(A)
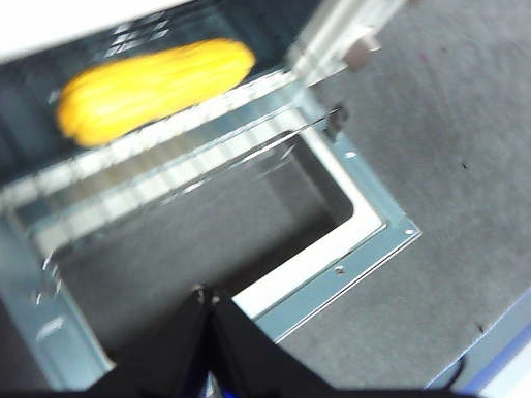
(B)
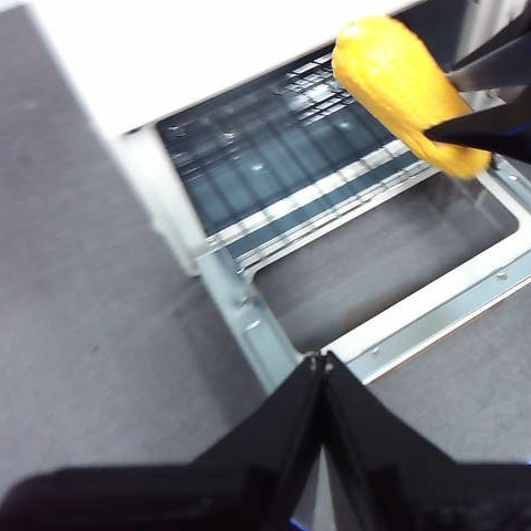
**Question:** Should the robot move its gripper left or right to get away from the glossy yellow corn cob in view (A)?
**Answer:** right

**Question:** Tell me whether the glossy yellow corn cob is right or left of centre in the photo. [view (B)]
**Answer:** right

